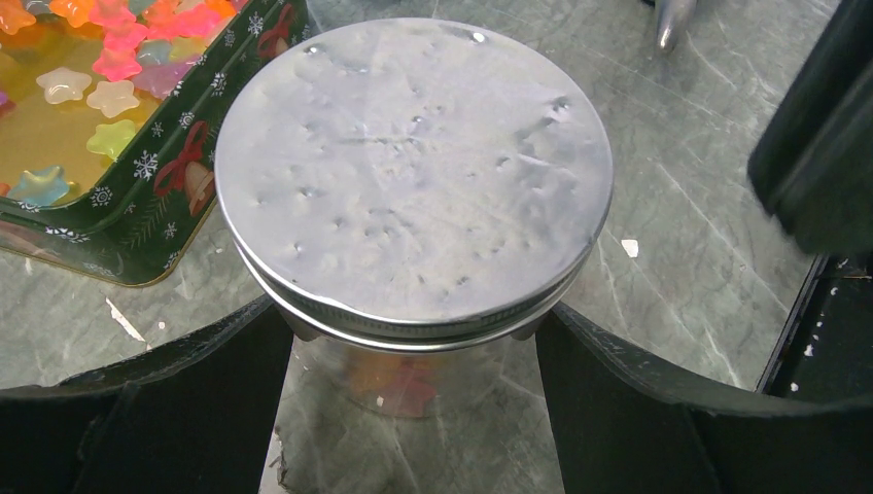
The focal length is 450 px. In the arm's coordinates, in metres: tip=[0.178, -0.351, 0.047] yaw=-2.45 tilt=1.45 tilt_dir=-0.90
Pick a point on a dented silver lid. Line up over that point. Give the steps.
Dented silver lid: at (412, 175)
Spot straight below the gripper: (417, 301)
Offset right in the picture ≈ -0.006 m
Offset up in the picture ≈ -0.004 m
Picture right, in the arm's axes = (cos(yaw), sin(yaw)) = (cos(-2.45), sin(-2.45)) = (-0.770, -0.638)
Picture up, in the arm's axes = (-sin(yaw), cos(yaw)) = (0.638, -0.770)
Move = offset right · picture right + offset up · picture up = -0.006 · (-0.770, -0.638) + (-0.004) · (0.638, -0.770) = (0.002, 0.007) m
Target = tip + move = (0.178, -0.351) + (0.002, 0.007) = (0.180, -0.344) m
Length of the move = √(0.002² + 0.007²) = 0.007 m
Lined up before the move (within 0.02 m)? 0.007 < 0.02, so yes
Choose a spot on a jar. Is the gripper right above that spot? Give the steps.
Jar: at (412, 373)
Spot straight below the gripper: (417, 301)
Offset right in the picture ≈ -0.003 m
Offset up in the picture ≈ -0.034 m
Picture right, in the arm's axes = (cos(yaw), sin(yaw)) = (cos(-2.45), sin(-2.45)) = (-0.770, -0.638)
Picture up, in the arm's axes = (-sin(yaw), cos(yaw)) = (0.638, -0.770)
Move = offset right · picture right + offset up · picture up = -0.003 · (-0.770, -0.638) + (-0.034) · (0.638, -0.770) = (-0.019, 0.028) m
Target = tip + move = (0.178, -0.351) + (-0.019, 0.028) = (0.159, -0.323) m
Length of the move = √((-0.019)² + 0.028²) = 0.034 m
Lined up (within 0.02 m)? 0.034 ≥ 0.02, so no
